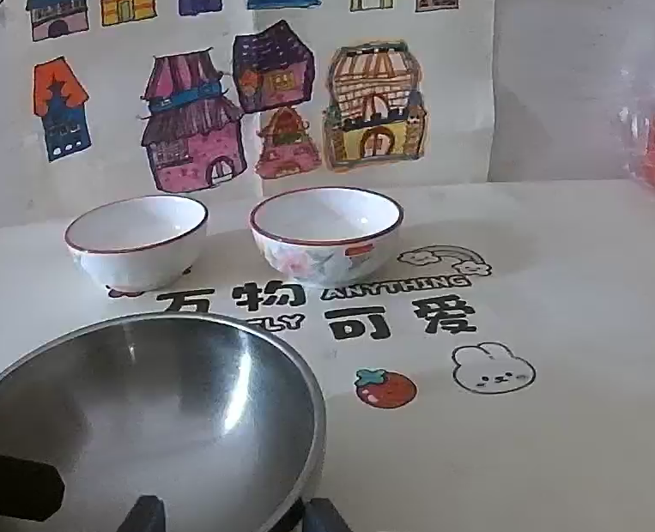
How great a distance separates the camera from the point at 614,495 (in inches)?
8.51

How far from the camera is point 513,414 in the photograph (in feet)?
0.862

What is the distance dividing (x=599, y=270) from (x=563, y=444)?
17.4cm

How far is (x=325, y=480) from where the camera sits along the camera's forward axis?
23.1 centimetres

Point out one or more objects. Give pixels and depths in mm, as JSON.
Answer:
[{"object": "large steel bowl", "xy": [140, 414], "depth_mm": 206}]

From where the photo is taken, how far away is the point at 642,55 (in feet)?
1.639

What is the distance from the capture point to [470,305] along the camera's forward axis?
1.138 ft

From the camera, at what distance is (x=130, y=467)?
0.195m

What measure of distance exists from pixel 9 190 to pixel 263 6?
0.250 meters

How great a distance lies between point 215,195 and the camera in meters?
0.504

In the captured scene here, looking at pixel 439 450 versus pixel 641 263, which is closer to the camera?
pixel 439 450

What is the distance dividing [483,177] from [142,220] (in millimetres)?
282

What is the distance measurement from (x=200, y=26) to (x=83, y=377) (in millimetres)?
326

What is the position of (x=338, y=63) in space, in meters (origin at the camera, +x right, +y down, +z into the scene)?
(0.012, -0.157, 0.477)

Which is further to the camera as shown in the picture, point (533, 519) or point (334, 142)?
point (334, 142)

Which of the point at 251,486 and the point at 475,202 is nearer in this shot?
the point at 251,486

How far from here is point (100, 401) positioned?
0.671 ft

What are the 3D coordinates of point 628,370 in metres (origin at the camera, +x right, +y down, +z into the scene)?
(0.151, 0.046, 0.287)
